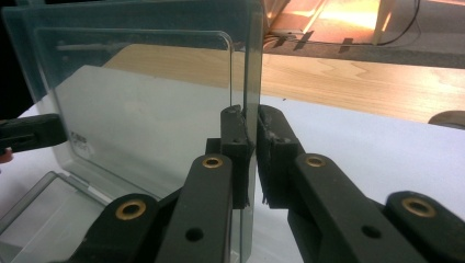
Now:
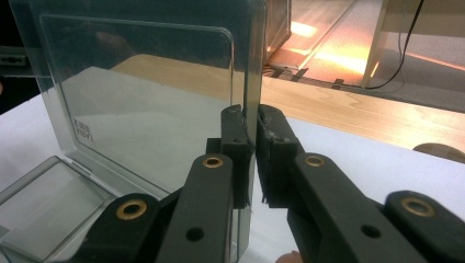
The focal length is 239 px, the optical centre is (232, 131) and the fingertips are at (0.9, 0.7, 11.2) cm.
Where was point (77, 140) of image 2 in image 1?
[74, 153]
